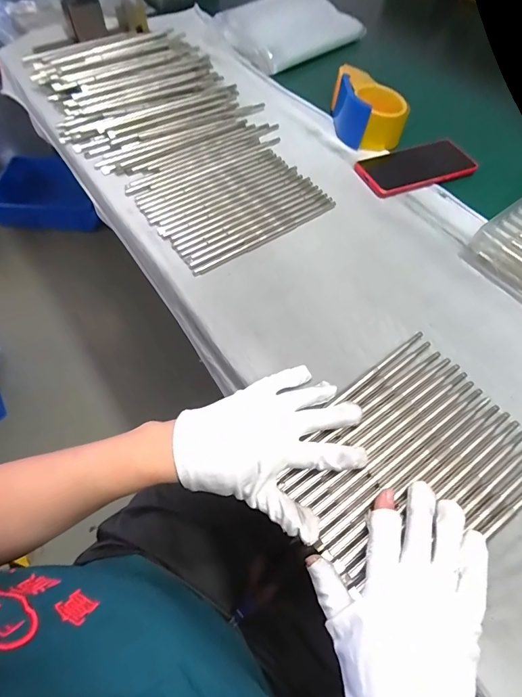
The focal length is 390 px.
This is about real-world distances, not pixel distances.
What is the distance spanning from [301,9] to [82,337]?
1.275 metres

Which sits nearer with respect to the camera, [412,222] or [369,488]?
[369,488]

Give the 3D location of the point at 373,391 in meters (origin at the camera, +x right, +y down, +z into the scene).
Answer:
(0.107, 0.041, 0.370)

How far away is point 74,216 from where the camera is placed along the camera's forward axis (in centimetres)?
142.8

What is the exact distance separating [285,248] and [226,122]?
262 millimetres

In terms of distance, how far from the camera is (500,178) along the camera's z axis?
899 millimetres

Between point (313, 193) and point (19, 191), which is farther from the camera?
point (19, 191)

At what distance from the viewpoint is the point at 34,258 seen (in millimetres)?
1432

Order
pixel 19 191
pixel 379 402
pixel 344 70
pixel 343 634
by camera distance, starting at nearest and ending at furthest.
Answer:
pixel 343 634, pixel 379 402, pixel 344 70, pixel 19 191

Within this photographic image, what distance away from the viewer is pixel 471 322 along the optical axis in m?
0.415

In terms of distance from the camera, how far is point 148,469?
0.304 m

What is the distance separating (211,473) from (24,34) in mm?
879

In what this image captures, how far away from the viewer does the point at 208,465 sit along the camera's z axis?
30.4 cm

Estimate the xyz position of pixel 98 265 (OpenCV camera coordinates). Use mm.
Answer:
(-622, -317, 1490)

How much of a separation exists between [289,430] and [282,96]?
589 mm

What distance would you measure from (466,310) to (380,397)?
152 millimetres

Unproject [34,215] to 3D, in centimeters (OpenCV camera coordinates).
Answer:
(-82.5, -48.3, 141.7)

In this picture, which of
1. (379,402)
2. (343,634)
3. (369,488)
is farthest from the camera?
(379,402)

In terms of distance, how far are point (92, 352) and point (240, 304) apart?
1.322m

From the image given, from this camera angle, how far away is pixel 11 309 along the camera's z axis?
1.403m

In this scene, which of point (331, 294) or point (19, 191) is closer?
point (331, 294)

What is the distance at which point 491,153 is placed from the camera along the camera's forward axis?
89.3 cm

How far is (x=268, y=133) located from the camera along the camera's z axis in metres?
0.587
